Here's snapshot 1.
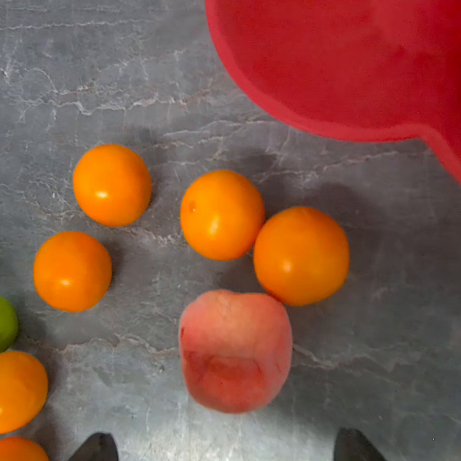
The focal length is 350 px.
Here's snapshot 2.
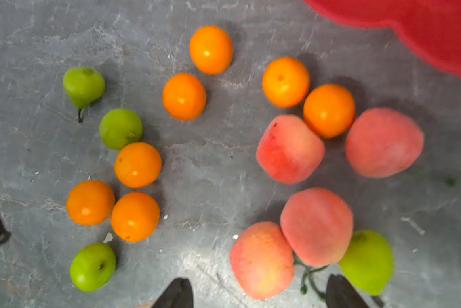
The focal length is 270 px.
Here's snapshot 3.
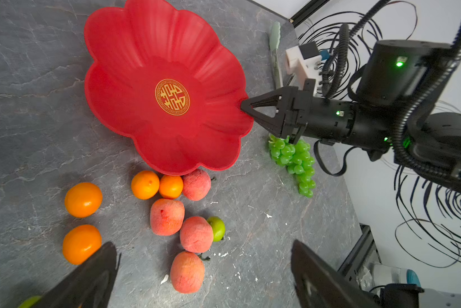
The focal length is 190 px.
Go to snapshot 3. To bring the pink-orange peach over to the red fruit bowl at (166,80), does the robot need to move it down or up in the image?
Up.
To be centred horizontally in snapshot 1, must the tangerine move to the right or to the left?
Left.
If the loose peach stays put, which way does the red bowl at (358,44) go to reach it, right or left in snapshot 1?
Left.
